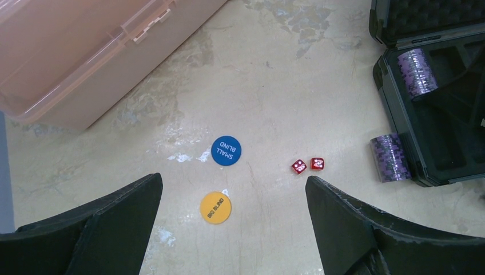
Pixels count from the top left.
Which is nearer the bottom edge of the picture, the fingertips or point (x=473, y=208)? Point (x=473, y=208) is nearer the bottom of the picture than the fingertips.
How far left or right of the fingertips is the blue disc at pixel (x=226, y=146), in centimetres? 2.4 centimetres to the left to line up with the blue disc at pixel (x=226, y=146).
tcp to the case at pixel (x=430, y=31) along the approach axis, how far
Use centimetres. Still 29.2 centimetres.
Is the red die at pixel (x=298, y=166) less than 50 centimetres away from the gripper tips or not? yes
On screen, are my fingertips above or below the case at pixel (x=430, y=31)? The fingertips appear below the case at pixel (x=430, y=31) in the image.
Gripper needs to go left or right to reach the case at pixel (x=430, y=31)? Going by the photo, right.
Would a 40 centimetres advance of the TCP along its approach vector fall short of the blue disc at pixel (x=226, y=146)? no
